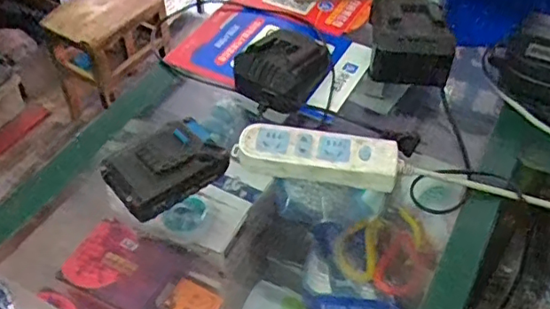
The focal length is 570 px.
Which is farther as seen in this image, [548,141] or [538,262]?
[538,262]

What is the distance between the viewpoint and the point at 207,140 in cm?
60.1

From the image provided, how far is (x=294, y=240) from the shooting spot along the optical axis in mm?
738

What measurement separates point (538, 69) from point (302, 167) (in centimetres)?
30.8

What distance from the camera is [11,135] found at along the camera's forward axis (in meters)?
2.105

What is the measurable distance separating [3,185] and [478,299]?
173.5cm

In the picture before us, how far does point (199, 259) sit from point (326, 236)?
0.166 metres

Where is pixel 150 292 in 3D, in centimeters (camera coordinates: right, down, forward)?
(-15.0, 16.6, 68.4)

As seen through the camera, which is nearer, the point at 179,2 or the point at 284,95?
the point at 284,95

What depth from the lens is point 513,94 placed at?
2.321 ft

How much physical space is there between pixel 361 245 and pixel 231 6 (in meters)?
0.401

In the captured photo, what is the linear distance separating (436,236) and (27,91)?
1814mm

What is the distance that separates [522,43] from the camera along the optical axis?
654 mm

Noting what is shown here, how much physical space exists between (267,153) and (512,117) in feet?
0.951

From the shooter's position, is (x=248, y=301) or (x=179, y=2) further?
(x=179, y=2)

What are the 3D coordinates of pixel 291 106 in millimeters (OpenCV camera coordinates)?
(19, -56, 659)

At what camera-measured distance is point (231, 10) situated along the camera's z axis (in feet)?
2.781

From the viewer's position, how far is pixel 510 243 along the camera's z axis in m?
0.760

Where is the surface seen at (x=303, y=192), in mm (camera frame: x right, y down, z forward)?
(39, 51, 771)

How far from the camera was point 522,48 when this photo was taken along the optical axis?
2.165 ft

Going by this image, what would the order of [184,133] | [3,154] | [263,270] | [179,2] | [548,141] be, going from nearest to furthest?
[184,133]
[548,141]
[263,270]
[3,154]
[179,2]

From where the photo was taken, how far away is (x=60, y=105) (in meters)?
2.182

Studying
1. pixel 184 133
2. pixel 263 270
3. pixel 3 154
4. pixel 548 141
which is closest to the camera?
pixel 184 133
